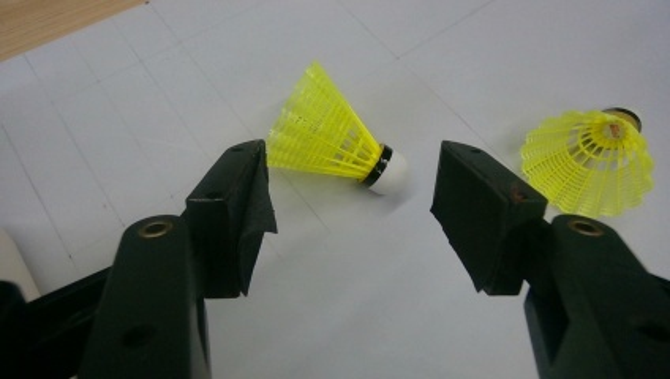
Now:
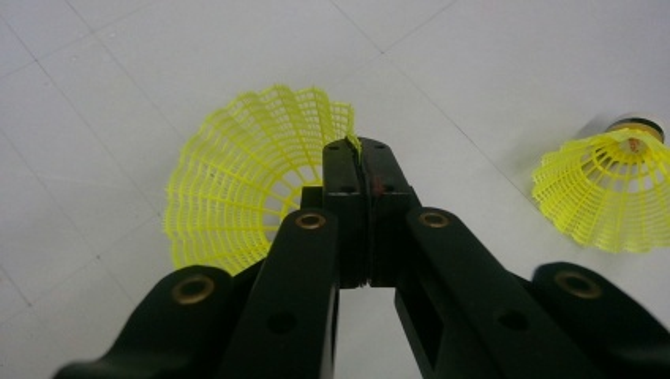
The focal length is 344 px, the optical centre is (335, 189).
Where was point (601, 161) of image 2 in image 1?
[586, 146]
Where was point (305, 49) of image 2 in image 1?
[335, 55]
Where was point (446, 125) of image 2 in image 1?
[448, 114]
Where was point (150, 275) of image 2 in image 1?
hidden
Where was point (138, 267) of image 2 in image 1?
hidden
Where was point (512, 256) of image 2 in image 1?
hidden
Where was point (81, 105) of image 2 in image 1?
[168, 91]
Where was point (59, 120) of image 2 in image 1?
[152, 101]
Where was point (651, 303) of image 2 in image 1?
hidden
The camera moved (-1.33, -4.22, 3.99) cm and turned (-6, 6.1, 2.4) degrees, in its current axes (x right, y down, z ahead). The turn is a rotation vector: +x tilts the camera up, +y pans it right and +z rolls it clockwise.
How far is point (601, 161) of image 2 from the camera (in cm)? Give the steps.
Same point in image 1: (586, 146)
Lens distortion: small
With the camera's turn undone = (586, 146) rotated by (6, -6.1, -2.4) degrees = (535, 104)
Parallax in x = 535 - 601 = -66 px
Pixels from centre = 535 - 335 = 200 px
Depth = (focal length * move right - pixels from centre * move ahead) / parallax = (344 * (-1.33) - 200 * 3.99) / (-66) = (-457.52 - 798) / (-66) = -1255.52 / (-66) = 19.0 cm
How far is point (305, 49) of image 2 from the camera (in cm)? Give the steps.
Same point in image 1: (335, 55)
Lens distortion: small
With the camera's turn undone = (335, 55) rotated by (6, -6.1, -2.4) degrees = (291, 11)
Parallax in y = 11 - 49 = -38 px
Pixels from centre = 11 - 189 = -178 px
Depth = (focal length * move down - pixels from centre * move ahead) / parallax = (344 * (-4.22) - (-178) * 3.99) / (-38) = (-1451.68 - (-710.22)) / (-38) = -741.46 / (-38) = 19.5 cm
